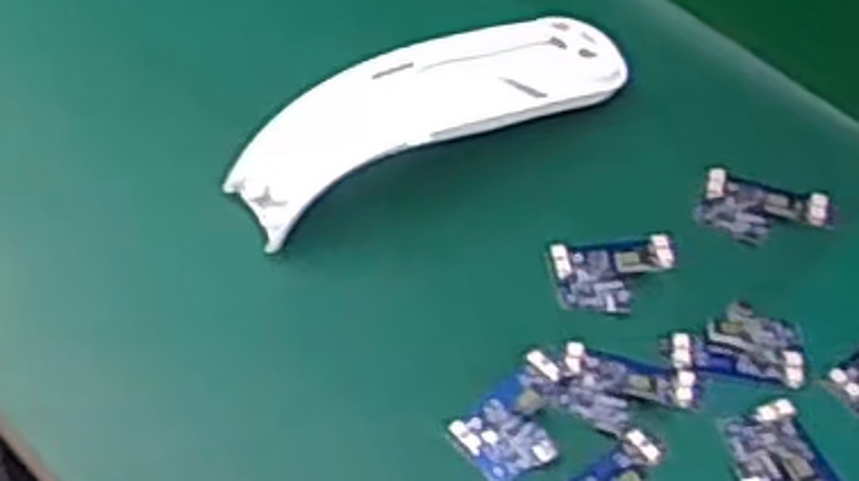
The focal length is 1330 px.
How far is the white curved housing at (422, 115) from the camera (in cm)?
61.9
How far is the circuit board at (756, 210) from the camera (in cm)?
60.3
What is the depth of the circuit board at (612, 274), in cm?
58.4
